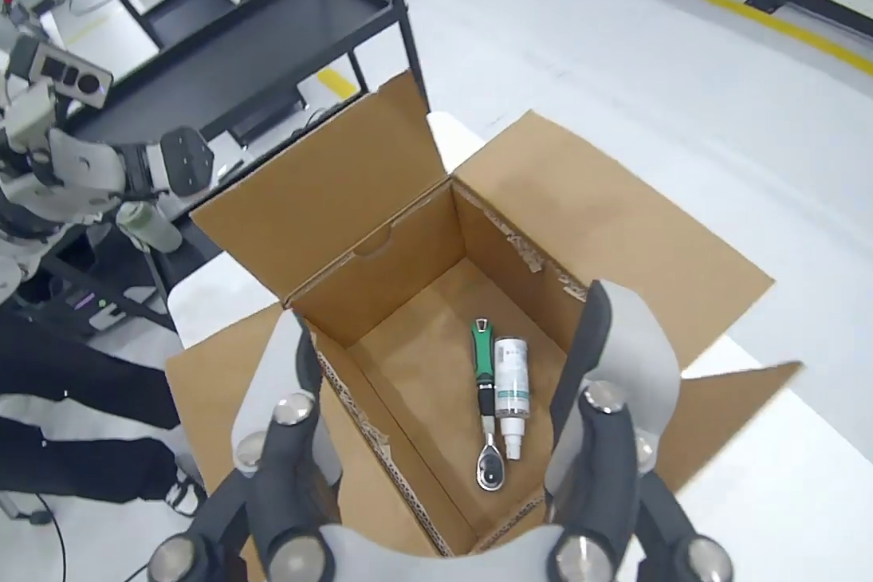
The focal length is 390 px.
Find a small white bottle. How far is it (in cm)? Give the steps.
Pixel: (512, 349)
Endpoints: (510, 337), (513, 459)
Size in the image = √((513 − 510)² + (459 − 337)²) = 122 px
Actual size ≈ 13.2 cm
Distance = focal length × actual size / size in the image = 390 × 13.2 / 122 = 42.2 cm
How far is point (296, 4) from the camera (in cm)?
79.7
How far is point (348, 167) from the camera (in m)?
0.36
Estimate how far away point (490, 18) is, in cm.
194.0
